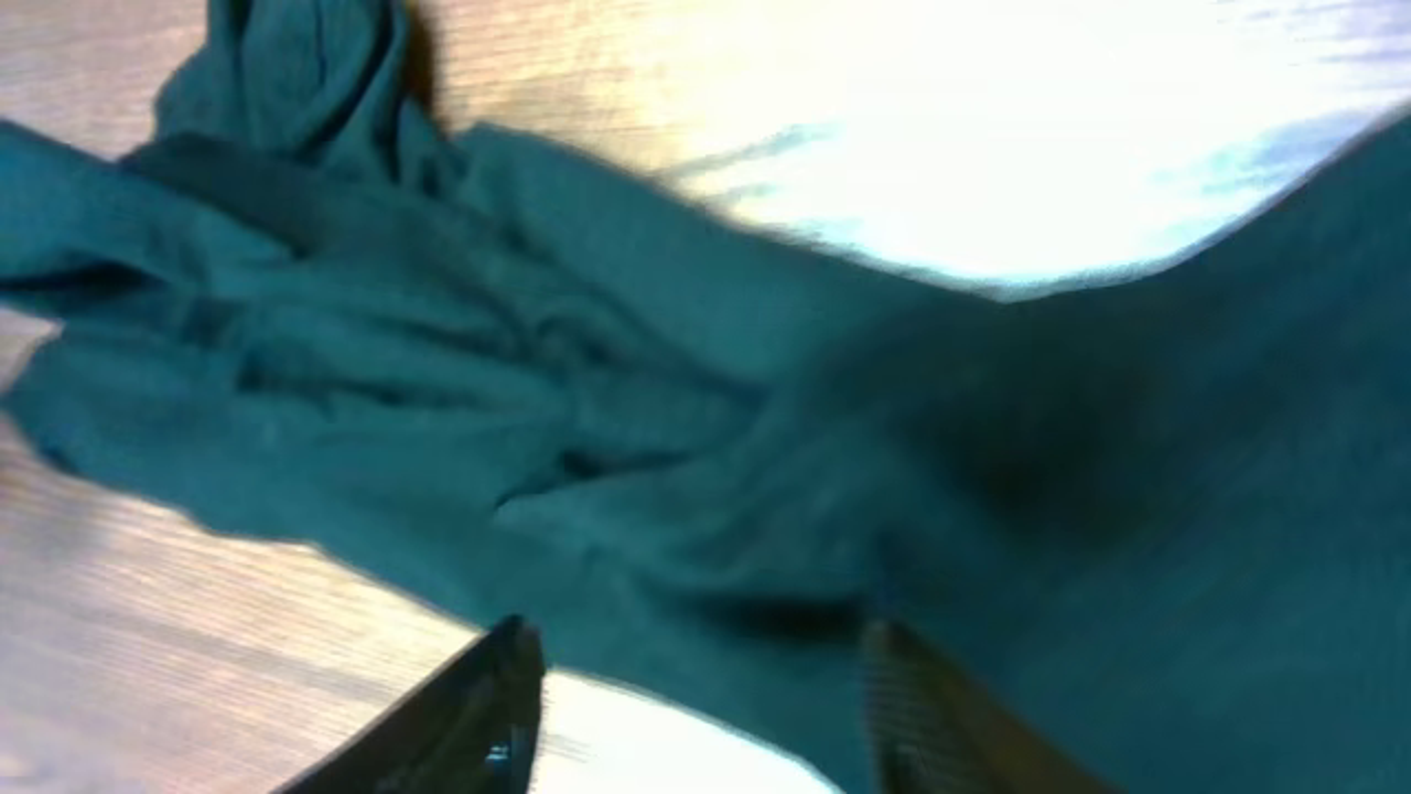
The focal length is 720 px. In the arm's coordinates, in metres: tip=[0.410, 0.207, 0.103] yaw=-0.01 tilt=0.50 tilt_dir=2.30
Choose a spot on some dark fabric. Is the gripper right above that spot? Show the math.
Dark fabric: at (649, 431)
Going straight down, the gripper lands at: (825, 510)
Offset right in the image: about -0.049 m
Offset up in the image: about 0.018 m
Image right, in the arm's axes = (cos(yaw), sin(yaw)) = (cos(-0.01), sin(-0.01)) = (1.000, -0.010)
Image up, in the arm's axes = (-sin(yaw), cos(yaw)) = (0.010, 1.000)
Move = offset right * image right + offset up * image up = -0.049 * (1.000, -0.010) + 0.018 * (0.010, 1.000) = (-0.049, 0.018) m
Target = tip + move = (0.410, 0.207) + (-0.049, 0.018) = (0.361, 0.225) m
Length of the move = sqrt((-0.049)^2 + 0.018^2) = 0.052 m
Lined up (within 0.02 m)? 0.052 >= 0.02, so no
